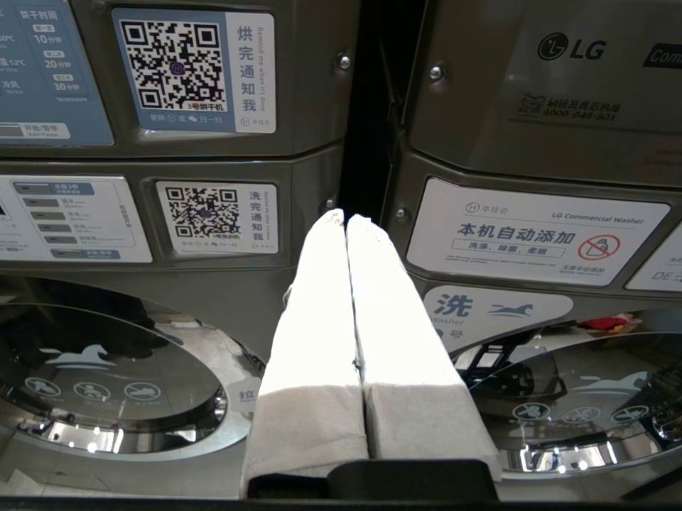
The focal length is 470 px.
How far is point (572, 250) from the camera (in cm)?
41.0
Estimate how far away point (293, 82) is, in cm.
31.8
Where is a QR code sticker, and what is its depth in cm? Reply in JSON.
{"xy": [174, 48], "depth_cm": 29.7}
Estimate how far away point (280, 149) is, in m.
0.358
